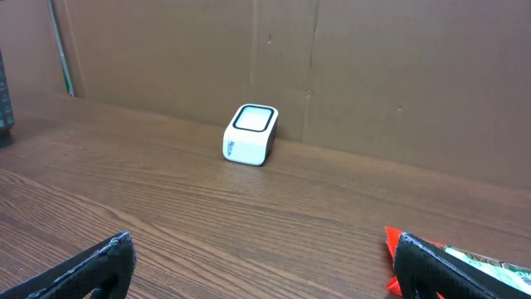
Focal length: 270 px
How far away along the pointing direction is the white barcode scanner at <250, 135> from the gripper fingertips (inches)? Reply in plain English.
The forward distance from the fingertips along the gripper's pointing direction to the white barcode scanner at <250, 135> is 16.4 inches.

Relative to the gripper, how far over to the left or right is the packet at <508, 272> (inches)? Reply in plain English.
The left-right offset of the packet at <508, 272> with respect to the end effector is 9.9 inches right.

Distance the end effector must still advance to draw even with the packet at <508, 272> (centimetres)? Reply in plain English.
The forward distance from the fingertips along the gripper's pointing direction to the packet at <508, 272> is 12.7 centimetres.

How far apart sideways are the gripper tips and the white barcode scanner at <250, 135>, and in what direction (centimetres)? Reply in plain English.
Measured left/right from the fingertips, the white barcode scanner at <250, 135> sits 2.8 centimetres left.

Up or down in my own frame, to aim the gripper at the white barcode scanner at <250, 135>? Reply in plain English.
In the tool frame, the vertical direction toward the white barcode scanner at <250, 135> is down.

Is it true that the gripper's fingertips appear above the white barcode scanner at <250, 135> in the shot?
No.

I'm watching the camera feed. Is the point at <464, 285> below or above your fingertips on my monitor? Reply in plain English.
The point at <464, 285> appears below the fingertips in the shot.

